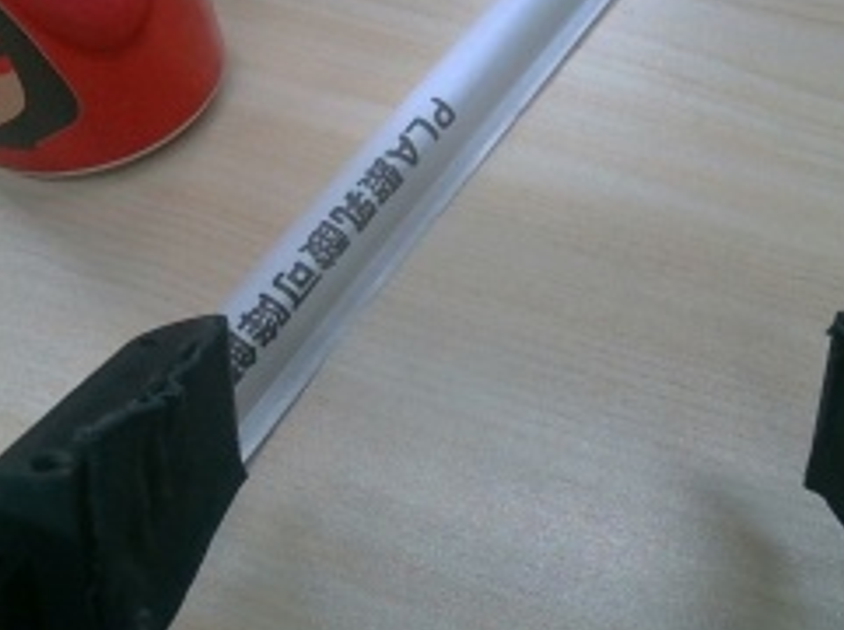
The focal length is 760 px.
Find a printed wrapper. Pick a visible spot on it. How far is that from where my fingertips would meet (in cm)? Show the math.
Where the fingertips would meet: pixel (514, 341), depth ≈ 11.2 cm
Printed wrapper: pixel (414, 208), depth ≈ 14.1 cm
Ahead = object depth - fingertip depth = 14.1 - 11.2 = 2.9 cm
Right of the fingertips ≈ -1.6 cm
Down from the fingertips ≈ -2.3 cm
Straight-line distance = √(ahead² + right² + down²) = √(2.9² + (-1.6)² + (-2.3)²) = 4.0 cm
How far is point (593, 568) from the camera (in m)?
0.112
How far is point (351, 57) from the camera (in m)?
0.168
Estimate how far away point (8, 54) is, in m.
0.120
